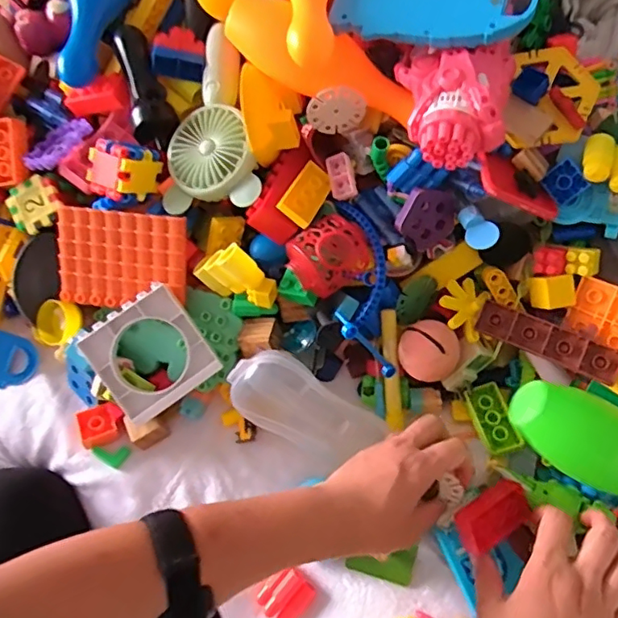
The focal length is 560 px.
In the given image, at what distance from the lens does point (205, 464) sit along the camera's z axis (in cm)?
54.8

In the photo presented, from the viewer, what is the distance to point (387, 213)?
50.8 cm

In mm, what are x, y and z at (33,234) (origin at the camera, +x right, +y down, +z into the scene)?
(-268, -73, 558)

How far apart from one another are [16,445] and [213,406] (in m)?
0.198

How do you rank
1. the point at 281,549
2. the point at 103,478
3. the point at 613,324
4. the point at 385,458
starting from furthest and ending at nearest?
1. the point at 103,478
2. the point at 613,324
3. the point at 385,458
4. the point at 281,549

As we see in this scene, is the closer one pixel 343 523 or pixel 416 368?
pixel 343 523

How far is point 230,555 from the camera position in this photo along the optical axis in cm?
36.8

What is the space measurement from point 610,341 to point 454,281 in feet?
0.488

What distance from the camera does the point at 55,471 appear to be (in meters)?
0.567

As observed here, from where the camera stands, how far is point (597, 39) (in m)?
0.520

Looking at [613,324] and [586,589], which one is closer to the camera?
[586,589]

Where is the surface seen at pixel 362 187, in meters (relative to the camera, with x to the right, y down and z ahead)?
(0.052, -0.116, 0.523)

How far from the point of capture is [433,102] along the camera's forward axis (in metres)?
0.409

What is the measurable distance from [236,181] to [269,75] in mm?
102

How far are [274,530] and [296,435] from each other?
0.486ft

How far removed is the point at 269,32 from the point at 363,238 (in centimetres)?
19.9

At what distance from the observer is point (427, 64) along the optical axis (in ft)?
1.399

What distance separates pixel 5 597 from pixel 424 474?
28.1 cm

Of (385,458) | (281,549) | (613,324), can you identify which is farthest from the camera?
(613,324)

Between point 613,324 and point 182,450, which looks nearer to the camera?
point 613,324

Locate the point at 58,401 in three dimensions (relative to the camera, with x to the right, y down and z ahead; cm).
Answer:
(-24.9, 9.1, 57.8)

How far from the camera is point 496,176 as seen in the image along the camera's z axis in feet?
1.554

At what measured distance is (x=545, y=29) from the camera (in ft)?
1.644
